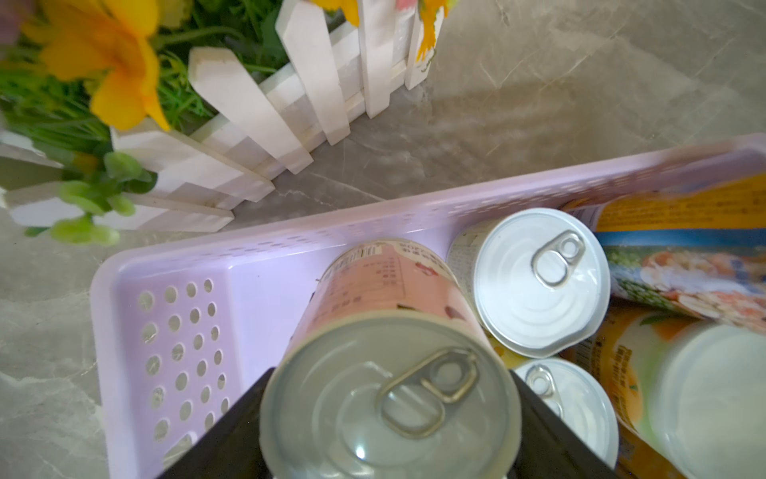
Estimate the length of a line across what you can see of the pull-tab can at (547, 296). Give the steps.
Real size ≈ 7.5 cm
Edge pixels: (505, 218), (573, 344)
Size in the image = sqrt((573 - 505)^2 + (344 - 218)^2) = 143 px
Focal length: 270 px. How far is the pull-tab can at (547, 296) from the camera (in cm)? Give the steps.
Depth = focal length * real size / size in the image = 270 * 7.5 / 143 = 14.2 cm
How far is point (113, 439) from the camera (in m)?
0.118
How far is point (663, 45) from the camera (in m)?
0.220
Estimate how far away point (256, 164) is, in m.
0.167
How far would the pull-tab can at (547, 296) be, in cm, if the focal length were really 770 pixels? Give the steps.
Depth = focal length * real size / size in the image = 770 * 7.5 / 143 = 40.4 cm
